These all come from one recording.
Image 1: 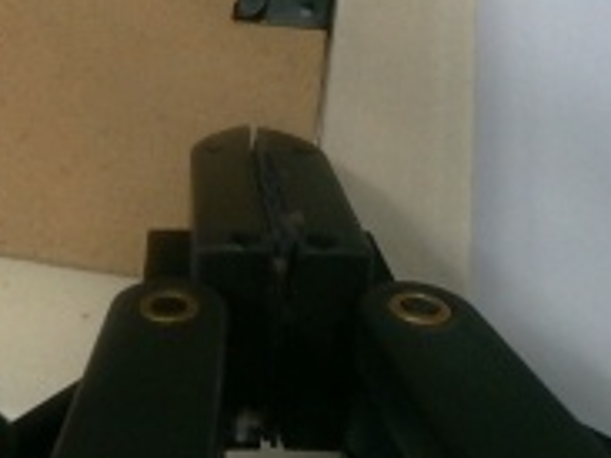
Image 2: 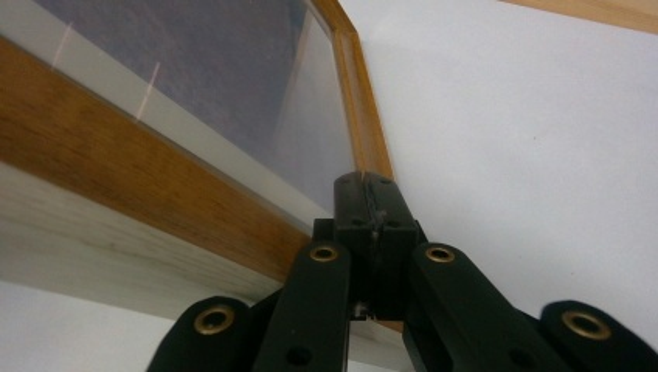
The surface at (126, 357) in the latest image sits 164 millimetres from the camera.
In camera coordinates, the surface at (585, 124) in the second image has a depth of 200 millimetres.
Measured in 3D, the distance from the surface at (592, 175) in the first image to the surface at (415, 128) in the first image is 38 millimetres.
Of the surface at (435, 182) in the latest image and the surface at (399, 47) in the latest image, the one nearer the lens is the surface at (435, 182) in the latest image.
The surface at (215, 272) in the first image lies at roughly 80 millimetres from the camera.
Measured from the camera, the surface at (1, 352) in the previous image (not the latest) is 99 millimetres away.
